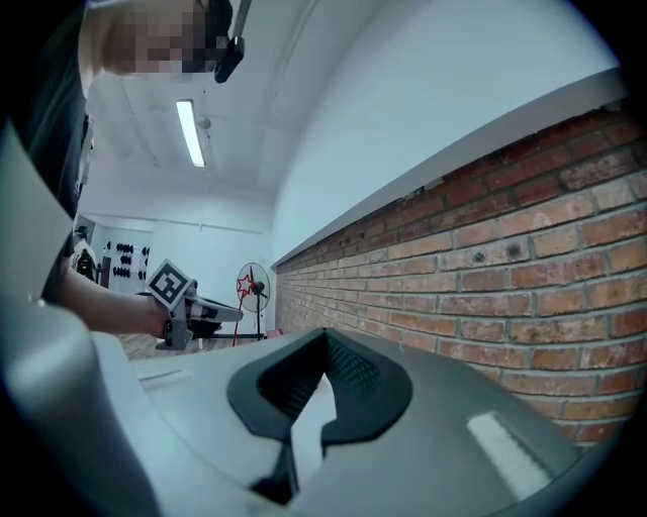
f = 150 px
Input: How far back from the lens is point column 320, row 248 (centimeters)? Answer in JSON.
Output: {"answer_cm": 111}
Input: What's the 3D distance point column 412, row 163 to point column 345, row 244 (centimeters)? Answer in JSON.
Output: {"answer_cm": 54}
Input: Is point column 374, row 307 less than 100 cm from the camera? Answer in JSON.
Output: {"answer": true}
